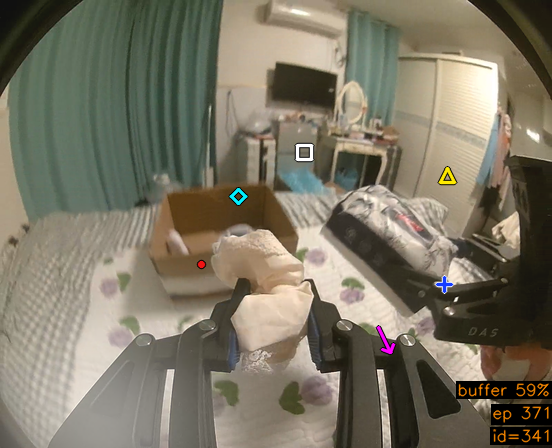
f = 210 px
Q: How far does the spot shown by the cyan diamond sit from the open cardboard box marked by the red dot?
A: 20.2 cm
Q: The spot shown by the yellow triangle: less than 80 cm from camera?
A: No
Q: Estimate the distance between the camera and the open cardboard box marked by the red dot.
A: 27.4 cm
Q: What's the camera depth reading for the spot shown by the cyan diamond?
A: 43.6 cm
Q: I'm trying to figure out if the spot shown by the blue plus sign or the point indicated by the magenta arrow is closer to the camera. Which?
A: The point indicated by the magenta arrow
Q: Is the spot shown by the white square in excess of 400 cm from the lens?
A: No
